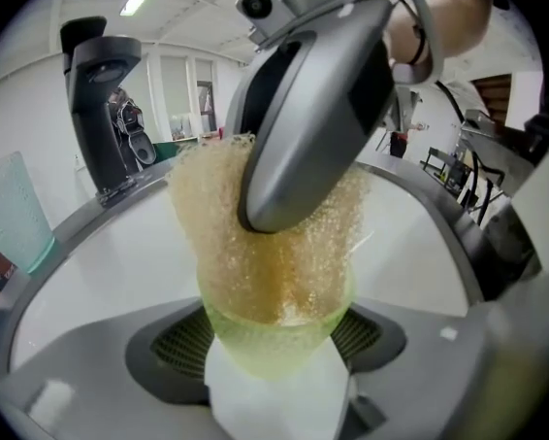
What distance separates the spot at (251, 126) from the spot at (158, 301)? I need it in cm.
Estimated: 21.6 centimeters.
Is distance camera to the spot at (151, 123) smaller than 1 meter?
nope
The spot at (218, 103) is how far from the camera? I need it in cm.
323.8 centimeters or so.
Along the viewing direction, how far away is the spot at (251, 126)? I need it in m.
0.084 meters or so.
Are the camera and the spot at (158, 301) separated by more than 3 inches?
yep
